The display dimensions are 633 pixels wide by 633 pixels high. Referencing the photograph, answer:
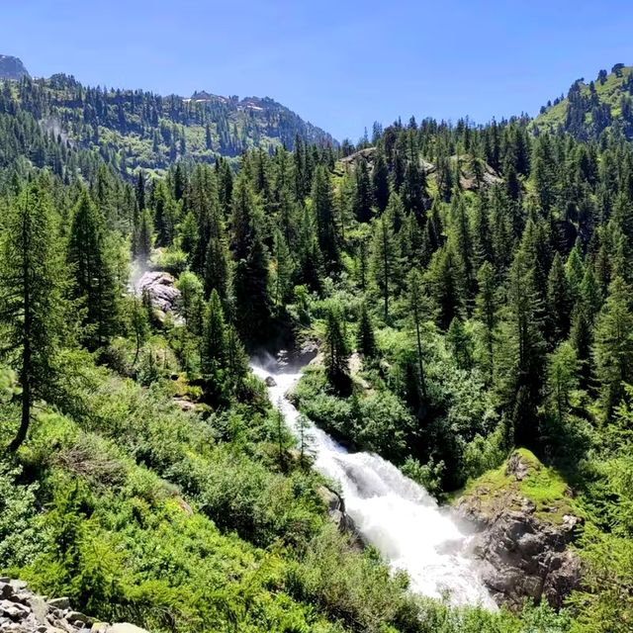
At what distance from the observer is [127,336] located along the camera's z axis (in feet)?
159

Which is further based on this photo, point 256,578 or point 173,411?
point 173,411

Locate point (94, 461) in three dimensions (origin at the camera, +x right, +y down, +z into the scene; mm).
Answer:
(-8644, 5641, 20547)

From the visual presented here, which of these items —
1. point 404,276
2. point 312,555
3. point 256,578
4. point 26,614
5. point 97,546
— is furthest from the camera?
point 404,276

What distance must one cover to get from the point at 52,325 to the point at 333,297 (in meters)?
54.6

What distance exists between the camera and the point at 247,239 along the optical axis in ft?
252

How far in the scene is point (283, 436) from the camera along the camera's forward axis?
38250 mm

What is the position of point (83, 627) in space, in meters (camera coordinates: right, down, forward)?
(-4.58, 6.12, 10.38)

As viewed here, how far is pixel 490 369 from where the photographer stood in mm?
54281

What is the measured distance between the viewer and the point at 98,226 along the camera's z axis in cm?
4809

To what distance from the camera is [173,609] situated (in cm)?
1319

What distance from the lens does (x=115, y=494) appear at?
19875mm

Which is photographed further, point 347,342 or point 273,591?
point 347,342

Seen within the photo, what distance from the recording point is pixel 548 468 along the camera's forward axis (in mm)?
36938

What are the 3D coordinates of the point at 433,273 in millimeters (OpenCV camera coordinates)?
(16404, -6022, 73875)

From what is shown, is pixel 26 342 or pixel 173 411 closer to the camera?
pixel 26 342

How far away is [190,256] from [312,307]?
67.4 ft

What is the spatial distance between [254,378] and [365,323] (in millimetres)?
14448

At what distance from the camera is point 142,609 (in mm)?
12531

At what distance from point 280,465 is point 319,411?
11.5m

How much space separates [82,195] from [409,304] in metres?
32.0

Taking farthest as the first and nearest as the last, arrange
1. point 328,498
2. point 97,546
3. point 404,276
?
point 404,276 → point 328,498 → point 97,546

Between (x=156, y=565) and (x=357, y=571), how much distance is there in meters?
8.07
